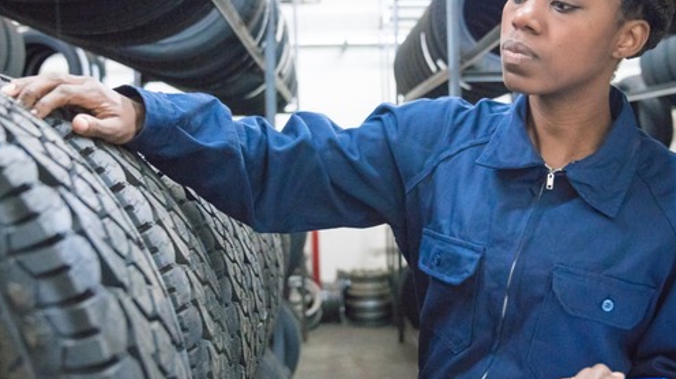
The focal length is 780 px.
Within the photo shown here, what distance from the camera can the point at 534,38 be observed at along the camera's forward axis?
3.64 feet

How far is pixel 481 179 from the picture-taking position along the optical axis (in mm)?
1180

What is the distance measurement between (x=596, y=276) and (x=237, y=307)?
52 cm

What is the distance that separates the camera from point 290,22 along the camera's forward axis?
7086mm

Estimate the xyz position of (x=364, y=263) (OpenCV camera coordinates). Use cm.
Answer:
(24, 68, 711)

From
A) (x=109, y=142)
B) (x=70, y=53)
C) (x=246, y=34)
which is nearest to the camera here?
(x=109, y=142)

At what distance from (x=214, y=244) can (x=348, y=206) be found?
8.6 inches

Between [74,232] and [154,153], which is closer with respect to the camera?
[74,232]

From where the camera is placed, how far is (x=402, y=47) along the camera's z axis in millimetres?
5697

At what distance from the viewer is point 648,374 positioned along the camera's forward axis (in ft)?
3.48

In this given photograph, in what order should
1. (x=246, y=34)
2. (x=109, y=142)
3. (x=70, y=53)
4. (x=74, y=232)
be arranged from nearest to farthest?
(x=74, y=232) → (x=109, y=142) → (x=246, y=34) → (x=70, y=53)

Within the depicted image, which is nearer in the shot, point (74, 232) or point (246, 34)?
point (74, 232)

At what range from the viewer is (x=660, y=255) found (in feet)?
3.50

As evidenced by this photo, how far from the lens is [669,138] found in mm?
5102

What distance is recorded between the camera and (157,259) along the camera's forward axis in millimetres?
859

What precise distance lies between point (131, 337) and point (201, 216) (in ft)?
1.59

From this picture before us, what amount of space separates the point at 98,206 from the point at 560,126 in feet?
2.44

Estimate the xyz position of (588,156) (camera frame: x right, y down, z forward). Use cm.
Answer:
(38, -5, 116)

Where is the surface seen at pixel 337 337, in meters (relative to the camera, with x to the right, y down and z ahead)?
(0.00, 1.09, 5.81)

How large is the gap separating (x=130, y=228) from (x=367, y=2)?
22.0 ft

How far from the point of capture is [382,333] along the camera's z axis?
19.4 feet

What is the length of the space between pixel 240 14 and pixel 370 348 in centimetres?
340

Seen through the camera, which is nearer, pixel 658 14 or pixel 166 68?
pixel 658 14
